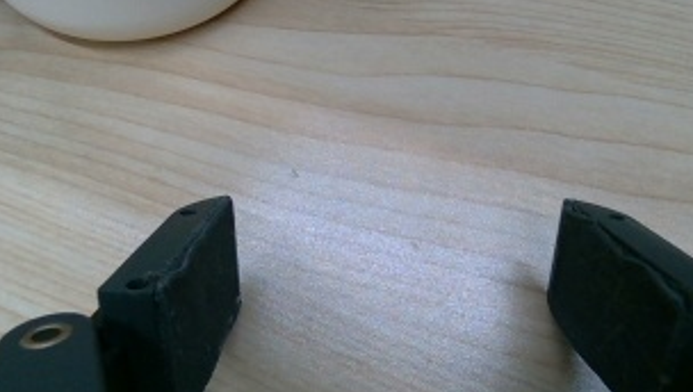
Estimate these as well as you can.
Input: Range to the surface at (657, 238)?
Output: 0.074 m
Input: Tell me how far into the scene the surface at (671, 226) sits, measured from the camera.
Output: 0.114 m
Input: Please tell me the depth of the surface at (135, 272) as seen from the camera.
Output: 0.065 m
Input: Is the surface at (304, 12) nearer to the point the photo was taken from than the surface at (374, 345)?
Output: no
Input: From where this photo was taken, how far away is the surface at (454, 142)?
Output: 0.127 m
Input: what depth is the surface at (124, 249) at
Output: 0.112 m
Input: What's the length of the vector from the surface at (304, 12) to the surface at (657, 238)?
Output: 0.116 m
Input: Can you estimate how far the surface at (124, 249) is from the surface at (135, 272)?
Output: 0.052 m
